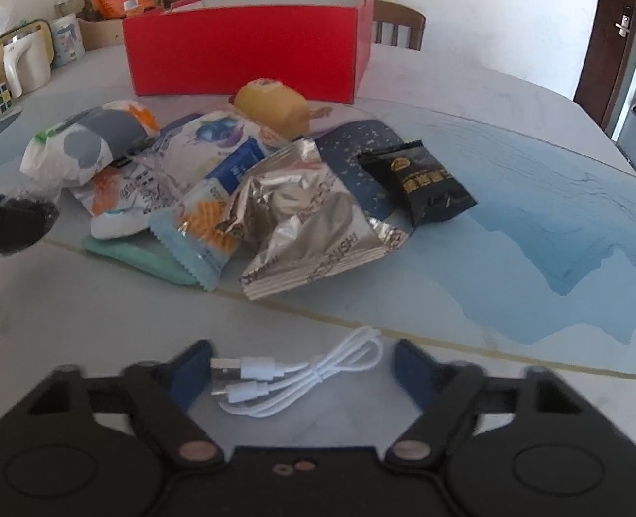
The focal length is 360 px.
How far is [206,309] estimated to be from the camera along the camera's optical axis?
0.585ft

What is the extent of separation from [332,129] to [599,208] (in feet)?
0.87

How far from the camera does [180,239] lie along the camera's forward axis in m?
0.18

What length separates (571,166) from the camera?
0.31 meters

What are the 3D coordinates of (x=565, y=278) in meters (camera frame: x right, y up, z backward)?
(0.166, -0.013, -0.200)

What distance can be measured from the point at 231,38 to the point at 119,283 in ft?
0.92

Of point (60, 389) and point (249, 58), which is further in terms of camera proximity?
point (249, 58)

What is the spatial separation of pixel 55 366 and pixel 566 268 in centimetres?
31.8

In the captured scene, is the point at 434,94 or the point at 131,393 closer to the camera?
the point at 131,393

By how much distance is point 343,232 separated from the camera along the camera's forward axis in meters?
0.18

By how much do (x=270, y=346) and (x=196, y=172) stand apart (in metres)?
0.11

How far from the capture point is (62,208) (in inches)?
9.24

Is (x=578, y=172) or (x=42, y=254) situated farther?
(x=578, y=172)

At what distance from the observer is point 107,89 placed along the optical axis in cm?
43.2

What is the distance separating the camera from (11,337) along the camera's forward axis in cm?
15.3

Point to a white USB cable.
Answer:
(294, 379)

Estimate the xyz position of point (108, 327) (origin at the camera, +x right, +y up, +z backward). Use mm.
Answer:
(-111, -37, -166)

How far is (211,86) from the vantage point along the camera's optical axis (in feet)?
1.22
